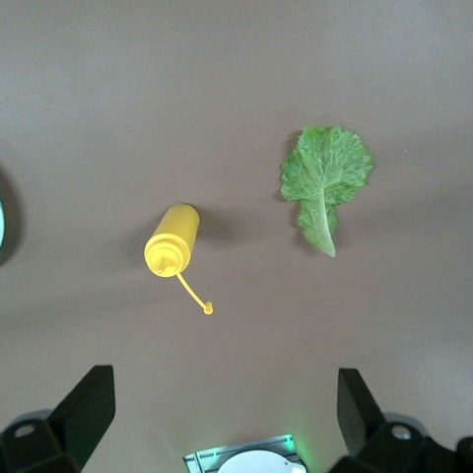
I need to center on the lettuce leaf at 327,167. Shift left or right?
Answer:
right
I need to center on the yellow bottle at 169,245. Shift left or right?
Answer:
left
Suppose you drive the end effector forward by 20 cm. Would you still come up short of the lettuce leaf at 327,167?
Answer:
Yes.
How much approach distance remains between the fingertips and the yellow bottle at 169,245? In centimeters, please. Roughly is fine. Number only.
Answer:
23
